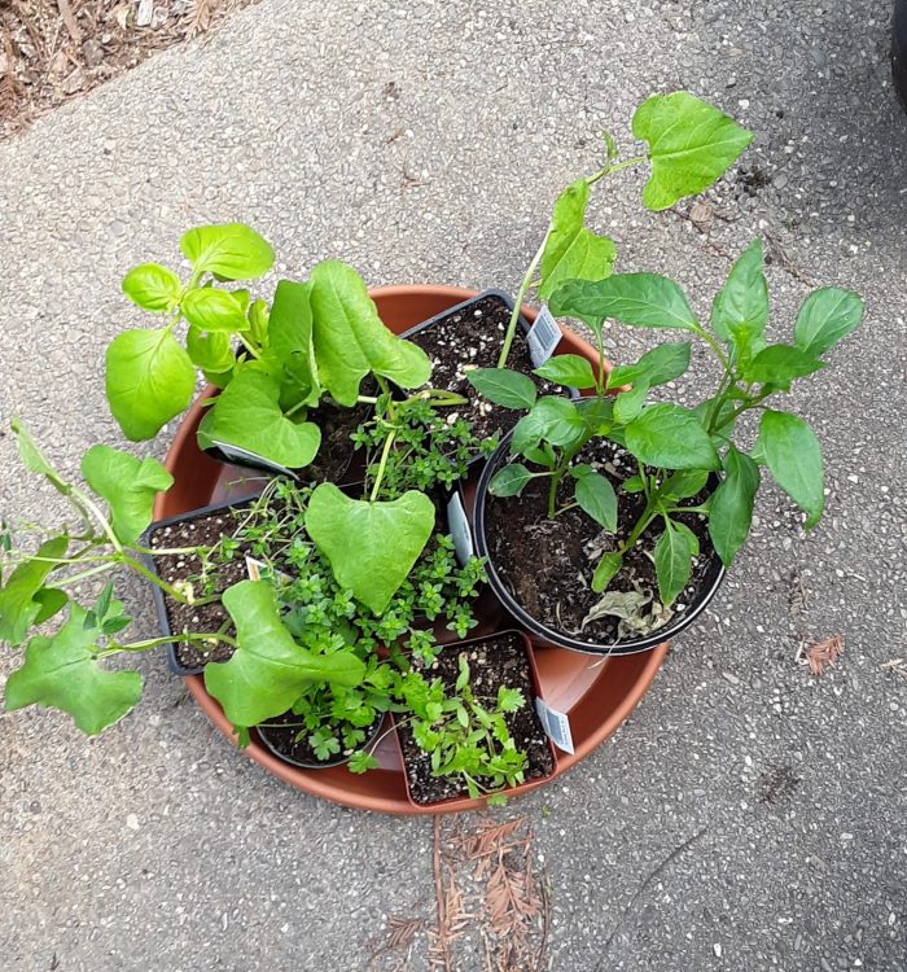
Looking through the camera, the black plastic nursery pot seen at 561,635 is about 891 mm away.
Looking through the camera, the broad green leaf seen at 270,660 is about 769 mm away.
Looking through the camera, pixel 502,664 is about 944 mm away.
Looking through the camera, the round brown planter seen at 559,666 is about 994 mm away.
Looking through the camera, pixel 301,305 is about 805 mm away.
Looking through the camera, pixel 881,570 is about 1057 mm away.
